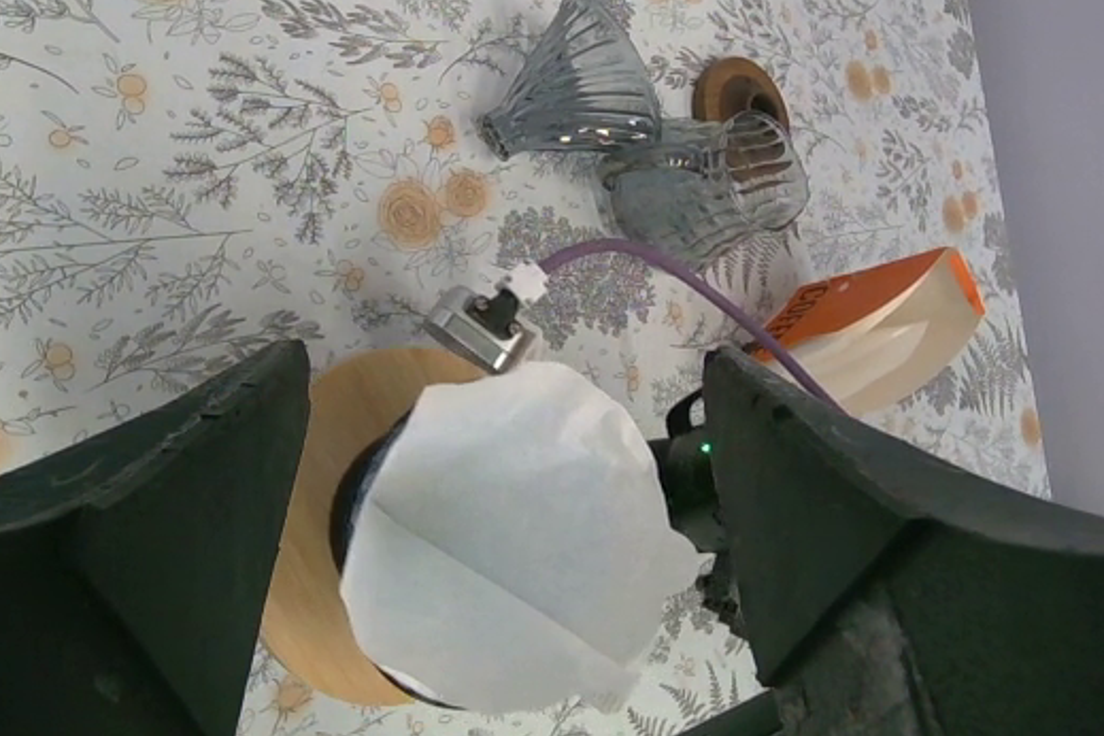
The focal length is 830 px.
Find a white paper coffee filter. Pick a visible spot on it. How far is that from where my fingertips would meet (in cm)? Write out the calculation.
Where the fingertips would meet: at (500, 362), depth: about 14.9 cm
White paper coffee filter: at (515, 554), depth: about 20.7 cm
Forward = object depth - fingertip depth = 20.7 - 14.9 = 5.8 cm
Right of the fingertips: about 0.3 cm
Down from the fingertips: about 5.5 cm
Straight-line distance = sqrt(forward^2 + right^2 + down^2) = sqrt(5.8^2 + 0.3^2 + 5.5^2) = 8.0 cm
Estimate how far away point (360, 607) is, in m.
0.202
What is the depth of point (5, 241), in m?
0.356
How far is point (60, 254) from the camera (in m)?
0.367
